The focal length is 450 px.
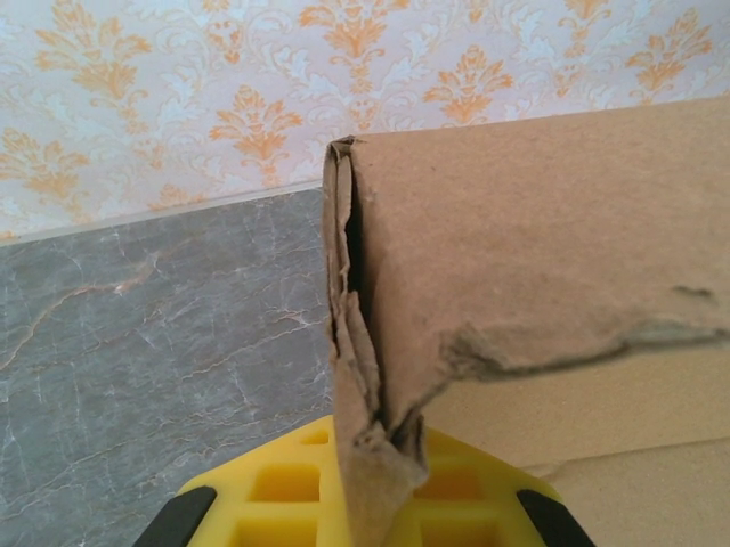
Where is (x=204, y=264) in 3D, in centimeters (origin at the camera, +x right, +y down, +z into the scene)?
(-9.5, -0.6, 27.6)

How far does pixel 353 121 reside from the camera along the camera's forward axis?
0.990 ft

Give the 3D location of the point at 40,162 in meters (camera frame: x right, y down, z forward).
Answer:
(-0.204, -0.072, 0.284)

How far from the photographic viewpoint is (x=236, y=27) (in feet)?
0.797

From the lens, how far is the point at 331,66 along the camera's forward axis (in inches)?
10.61

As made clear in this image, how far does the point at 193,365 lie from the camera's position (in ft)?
0.776

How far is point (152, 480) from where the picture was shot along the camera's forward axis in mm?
204

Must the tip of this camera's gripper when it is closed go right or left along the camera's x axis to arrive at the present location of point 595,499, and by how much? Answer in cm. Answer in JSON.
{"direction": "right", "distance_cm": 9.5}

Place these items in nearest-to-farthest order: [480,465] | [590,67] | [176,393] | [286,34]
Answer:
[480,465] < [176,393] < [286,34] < [590,67]

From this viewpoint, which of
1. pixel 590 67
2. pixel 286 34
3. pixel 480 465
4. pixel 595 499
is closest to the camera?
pixel 480 465

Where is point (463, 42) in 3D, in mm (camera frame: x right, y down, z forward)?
(64, -142, 272)

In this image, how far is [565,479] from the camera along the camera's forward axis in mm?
185

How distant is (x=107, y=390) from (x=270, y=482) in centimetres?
20.1

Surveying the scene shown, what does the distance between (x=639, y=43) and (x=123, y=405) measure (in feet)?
1.253

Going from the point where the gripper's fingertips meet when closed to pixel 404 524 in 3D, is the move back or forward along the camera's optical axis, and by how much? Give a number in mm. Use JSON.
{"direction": "back", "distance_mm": 38}

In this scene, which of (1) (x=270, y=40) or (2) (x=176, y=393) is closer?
(2) (x=176, y=393)

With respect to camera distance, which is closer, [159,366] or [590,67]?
[159,366]

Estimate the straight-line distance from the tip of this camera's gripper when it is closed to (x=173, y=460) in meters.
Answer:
0.154

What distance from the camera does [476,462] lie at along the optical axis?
71 mm

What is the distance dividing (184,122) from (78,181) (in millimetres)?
88

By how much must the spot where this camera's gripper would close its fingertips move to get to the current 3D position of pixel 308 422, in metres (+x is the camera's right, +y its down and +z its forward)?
(-0.026, 0.036, 0.121)

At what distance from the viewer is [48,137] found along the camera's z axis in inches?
10.72

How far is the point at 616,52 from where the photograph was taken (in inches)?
11.68

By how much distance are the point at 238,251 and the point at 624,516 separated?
0.774 ft

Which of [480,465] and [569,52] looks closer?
[480,465]

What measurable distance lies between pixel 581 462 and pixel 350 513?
166mm

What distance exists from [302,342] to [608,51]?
27.4cm
